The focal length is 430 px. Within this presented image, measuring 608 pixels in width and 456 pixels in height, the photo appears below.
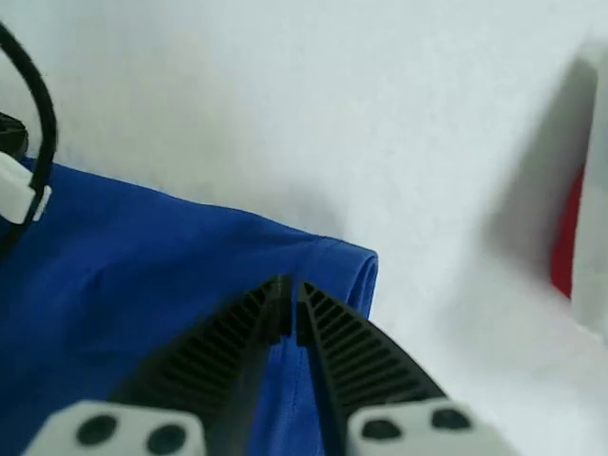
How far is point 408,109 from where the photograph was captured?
0.636ft

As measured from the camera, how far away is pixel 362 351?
97 mm

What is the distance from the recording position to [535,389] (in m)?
0.20

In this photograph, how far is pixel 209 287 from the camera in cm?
17.2

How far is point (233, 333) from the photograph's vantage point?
0.10m

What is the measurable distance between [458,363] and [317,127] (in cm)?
12.4

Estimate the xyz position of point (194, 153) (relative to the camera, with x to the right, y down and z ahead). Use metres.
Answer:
(-0.053, -0.033, 0.189)

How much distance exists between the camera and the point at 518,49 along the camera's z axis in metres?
0.20

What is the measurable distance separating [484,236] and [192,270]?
0.426 feet

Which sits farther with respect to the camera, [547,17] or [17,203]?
[547,17]

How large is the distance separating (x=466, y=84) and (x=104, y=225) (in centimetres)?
17.0

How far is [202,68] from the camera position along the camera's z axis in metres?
0.19

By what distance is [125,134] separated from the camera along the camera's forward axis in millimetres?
187

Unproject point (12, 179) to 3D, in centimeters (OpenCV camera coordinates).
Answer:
(-11.2, -1.8, 16.0)

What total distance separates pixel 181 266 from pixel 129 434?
11.3cm

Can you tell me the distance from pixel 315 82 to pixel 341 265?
86 millimetres

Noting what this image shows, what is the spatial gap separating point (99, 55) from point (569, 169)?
21.6 cm

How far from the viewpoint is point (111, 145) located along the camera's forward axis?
0.19 meters

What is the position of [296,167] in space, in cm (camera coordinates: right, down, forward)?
(-0.8, -2.7, 19.1)
